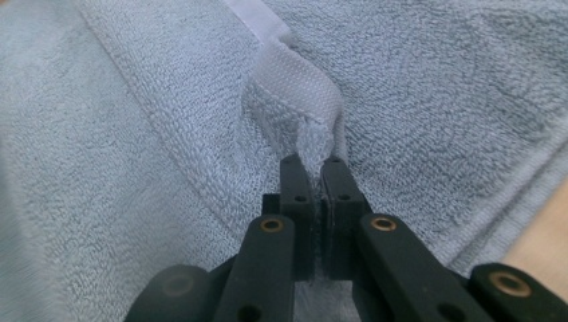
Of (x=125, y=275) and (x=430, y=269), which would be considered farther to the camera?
(x=125, y=275)

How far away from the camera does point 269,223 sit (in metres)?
0.072

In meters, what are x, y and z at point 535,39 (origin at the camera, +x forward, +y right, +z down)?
(0.128, 0.111, -0.054)

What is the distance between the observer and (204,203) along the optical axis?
134mm

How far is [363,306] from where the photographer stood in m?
0.071

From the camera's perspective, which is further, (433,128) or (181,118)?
(181,118)

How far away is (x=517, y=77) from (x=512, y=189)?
5.2 centimetres

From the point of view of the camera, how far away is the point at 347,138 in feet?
0.407

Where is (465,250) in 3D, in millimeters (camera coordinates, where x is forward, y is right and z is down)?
(90, 57, 28)

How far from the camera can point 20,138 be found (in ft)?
0.602

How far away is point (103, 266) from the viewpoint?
0.129 metres

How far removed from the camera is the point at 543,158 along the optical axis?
0.095 metres

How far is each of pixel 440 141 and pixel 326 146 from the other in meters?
0.043

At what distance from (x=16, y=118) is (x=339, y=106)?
0.212 m

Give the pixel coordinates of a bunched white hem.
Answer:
[295,86]

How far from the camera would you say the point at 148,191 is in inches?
5.88

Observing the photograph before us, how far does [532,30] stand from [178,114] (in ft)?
0.582

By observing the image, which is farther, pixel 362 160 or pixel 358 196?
pixel 362 160
